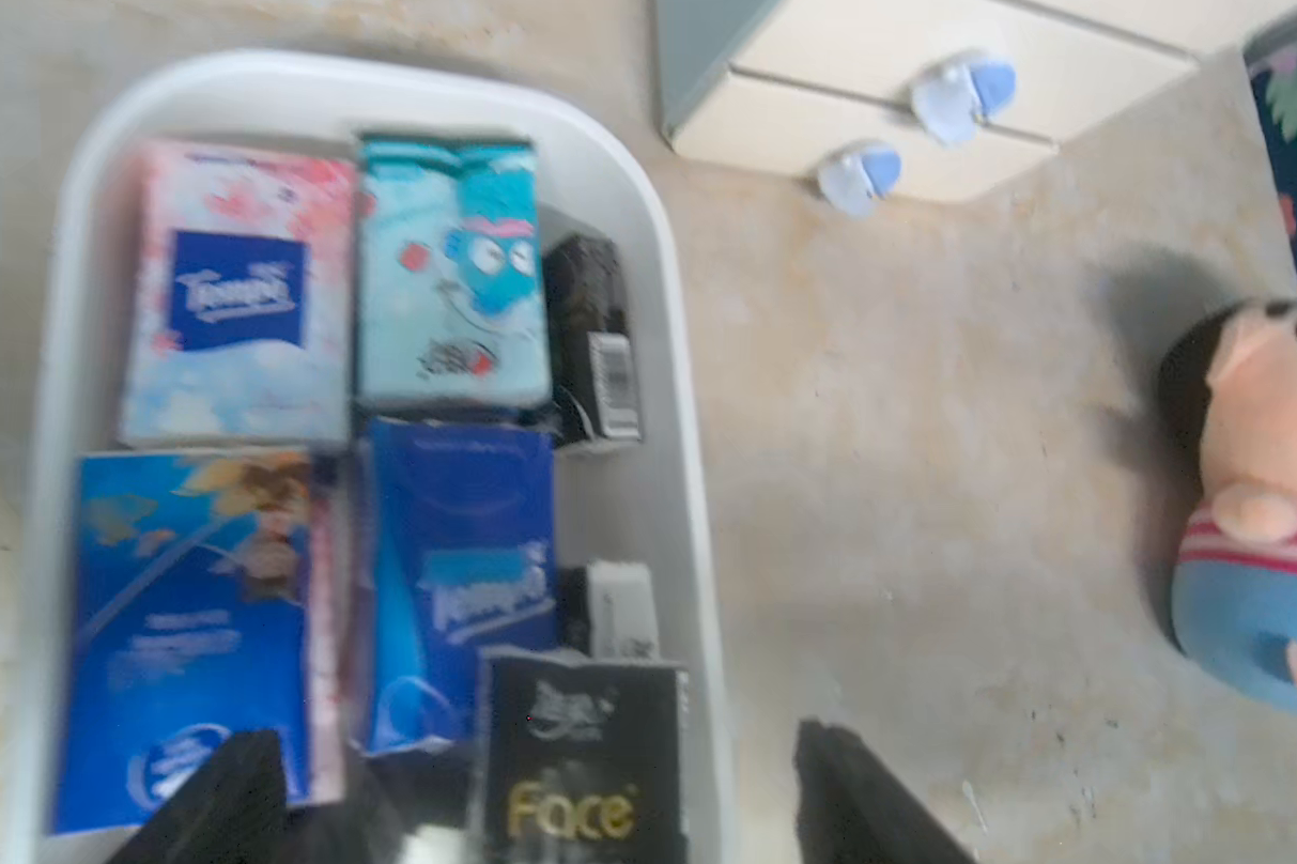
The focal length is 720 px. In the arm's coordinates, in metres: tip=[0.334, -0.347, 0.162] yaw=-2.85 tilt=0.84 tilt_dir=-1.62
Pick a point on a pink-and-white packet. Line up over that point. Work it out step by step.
Pink-and-white packet: at (236, 290)
Going straight down, the gripper lands at: (478, 718)
Error right in the picture ≈ -0.054 m
Error up in the picture ≈ 0.088 m
Picture right, in the arm's axes = (cos(yaw), sin(yaw)) = (cos(-2.85), sin(-2.85)) = (-0.958, -0.287)
Picture up, in the arm's axes = (-sin(yaw), cos(yaw)) = (0.287, -0.958)
Move = error right · picture right + error up · picture up = -0.054 · (-0.958, -0.287) + 0.088 · (0.287, -0.958) = (0.077, -0.069) m
Target = tip + move = (0.334, -0.347) + (0.077, -0.069) = (0.411, -0.416) m
Distance to move = √(0.077² + (-0.069)²) = 0.103 m
Lined up already (within 0.02 m)? 0.103 ≥ 0.02, so no
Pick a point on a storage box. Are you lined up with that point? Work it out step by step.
Storage box: at (338, 72)
Going straight down, the gripper lands at: (478, 718)
Error right in the picture ≈ -0.035 m
Error up in the picture ≈ 0.150 m
Picture right, in the arm's axes = (cos(yaw), sin(yaw)) = (cos(-2.85), sin(-2.85)) = (-0.958, -0.287)
Picture up, in the arm's axes = (-sin(yaw), cos(yaw)) = (0.287, -0.958)
Move = error right · picture right + error up · picture up = -0.035 · (-0.958, -0.287) + 0.150 · (0.287, -0.958) = (0.077, -0.134) m
Target = tip + move = (0.334, -0.347) + (0.077, -0.134) = (0.411, -0.481) m
Distance to move = √(0.077² + (-0.134)²) = 0.155 m
Lined up (within 0.02 m)? 0.155 ≥ 0.02, so no
